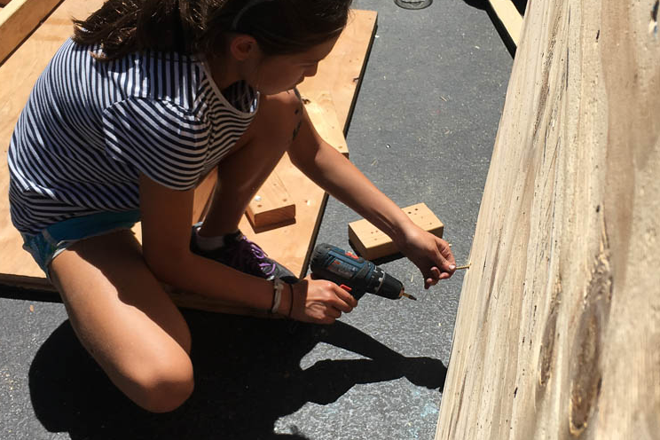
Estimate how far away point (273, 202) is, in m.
2.535
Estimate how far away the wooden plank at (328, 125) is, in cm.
298.6
